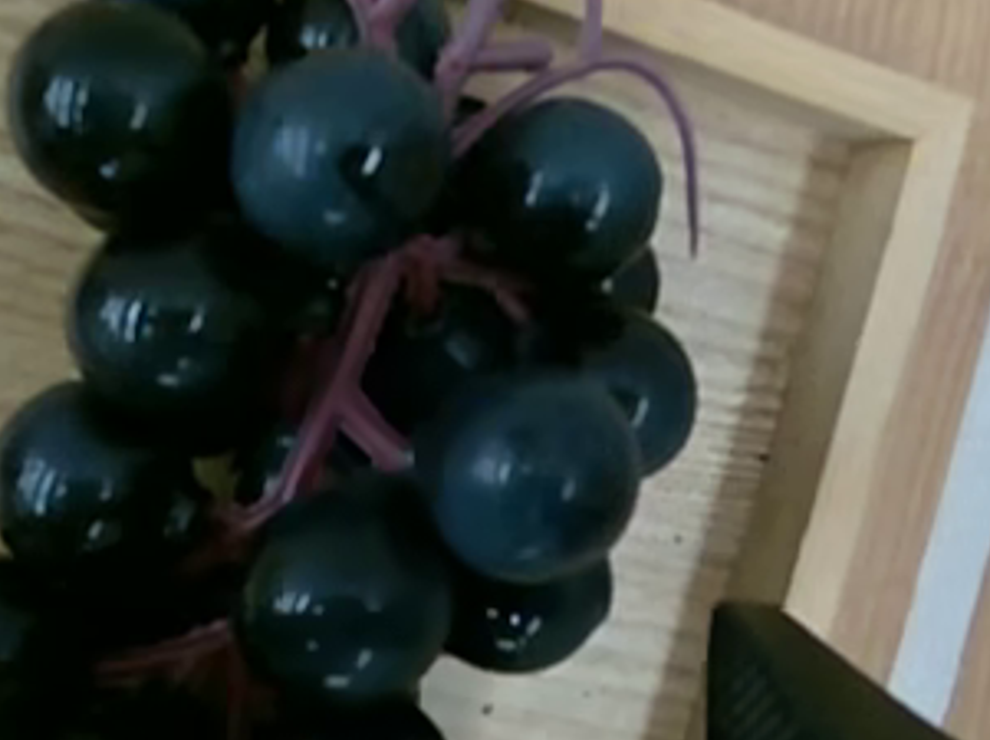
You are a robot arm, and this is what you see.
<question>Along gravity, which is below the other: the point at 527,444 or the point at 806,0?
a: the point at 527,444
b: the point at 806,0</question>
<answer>b</answer>
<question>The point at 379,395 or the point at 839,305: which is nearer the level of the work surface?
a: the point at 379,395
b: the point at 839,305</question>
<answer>b</answer>
